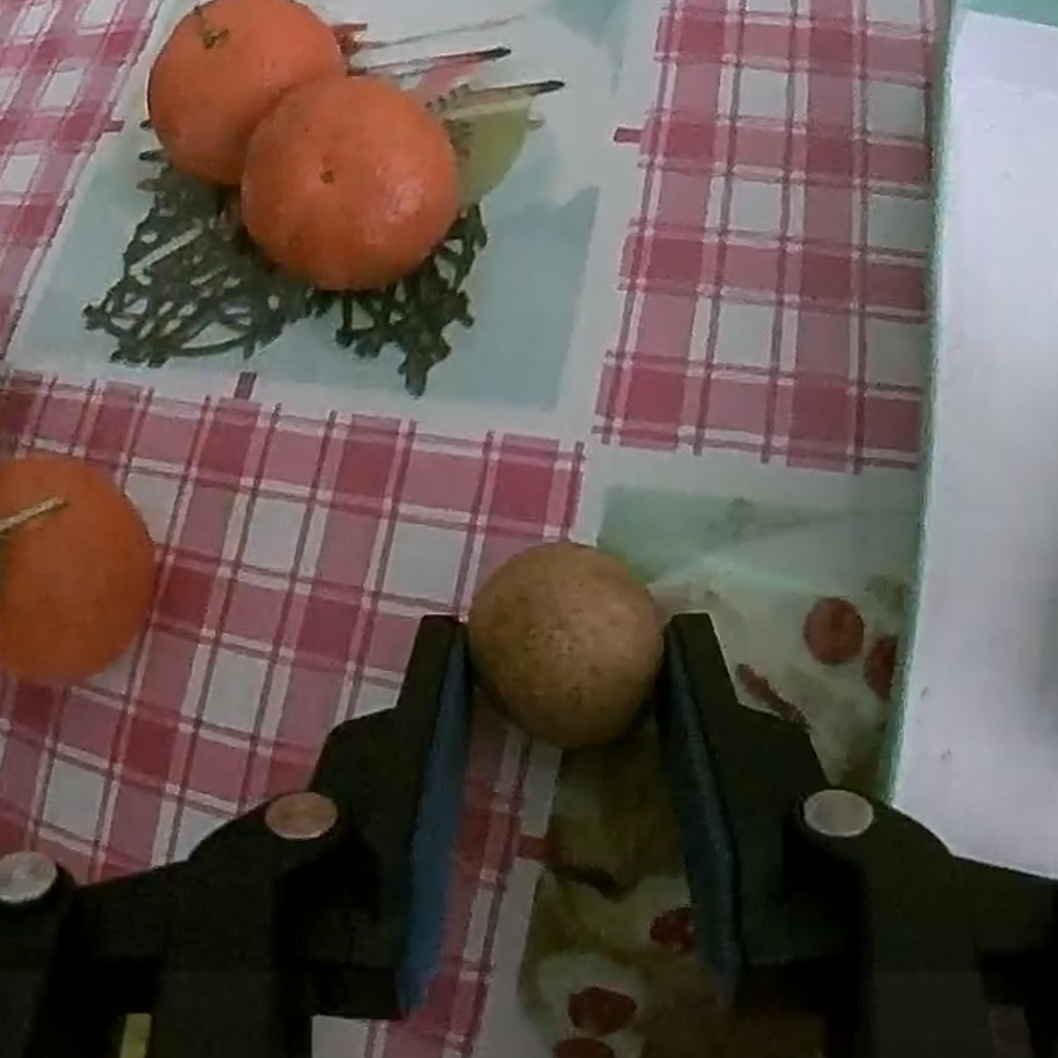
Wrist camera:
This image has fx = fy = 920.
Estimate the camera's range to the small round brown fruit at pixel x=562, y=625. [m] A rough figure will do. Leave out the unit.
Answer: 0.11
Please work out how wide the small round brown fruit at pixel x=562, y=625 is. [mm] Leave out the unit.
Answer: 26
